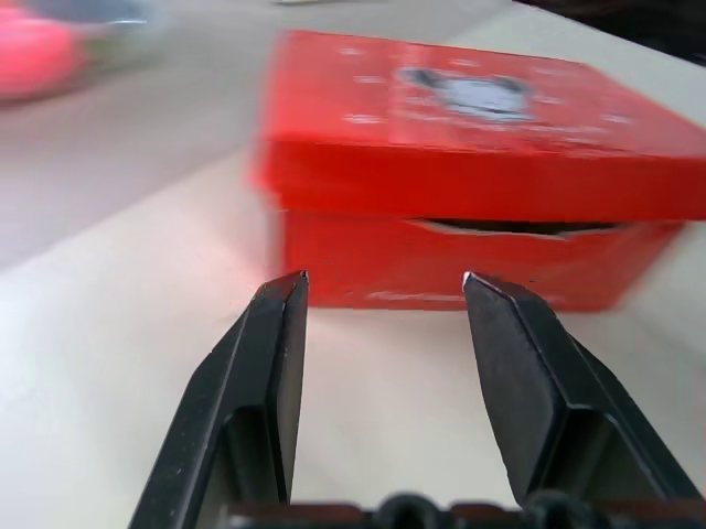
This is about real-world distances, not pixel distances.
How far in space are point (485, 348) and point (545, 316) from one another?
1.7cm

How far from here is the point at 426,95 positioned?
0.19 metres

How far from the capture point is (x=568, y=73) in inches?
8.93

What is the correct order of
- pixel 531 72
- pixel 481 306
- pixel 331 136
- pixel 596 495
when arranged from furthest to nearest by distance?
pixel 531 72, pixel 331 136, pixel 481 306, pixel 596 495

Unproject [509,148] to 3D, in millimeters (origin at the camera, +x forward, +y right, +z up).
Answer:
(157, 57, 43)

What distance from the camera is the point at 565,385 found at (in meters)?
0.06

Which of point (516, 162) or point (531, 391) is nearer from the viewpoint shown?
point (531, 391)

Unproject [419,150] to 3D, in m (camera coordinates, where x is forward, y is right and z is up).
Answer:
(0.151, 0.024, 0.040)

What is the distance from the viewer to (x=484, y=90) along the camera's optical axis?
19.6 centimetres

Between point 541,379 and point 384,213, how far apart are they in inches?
4.23

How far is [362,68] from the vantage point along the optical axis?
202 mm

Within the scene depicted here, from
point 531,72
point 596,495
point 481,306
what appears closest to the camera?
point 596,495

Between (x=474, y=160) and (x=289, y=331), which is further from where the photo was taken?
(x=474, y=160)

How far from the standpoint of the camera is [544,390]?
0.07 meters

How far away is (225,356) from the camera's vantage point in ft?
0.22

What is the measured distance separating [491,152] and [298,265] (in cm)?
8.9

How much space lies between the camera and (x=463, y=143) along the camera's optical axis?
0.513ft

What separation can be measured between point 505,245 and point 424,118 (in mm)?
64

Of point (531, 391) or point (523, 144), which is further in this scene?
point (523, 144)

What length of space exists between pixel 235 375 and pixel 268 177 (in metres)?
0.10

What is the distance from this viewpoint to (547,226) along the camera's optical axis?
0.18 meters

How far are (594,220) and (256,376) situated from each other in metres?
0.16

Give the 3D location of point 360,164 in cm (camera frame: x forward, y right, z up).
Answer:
(15.2, 0.3, 3.6)
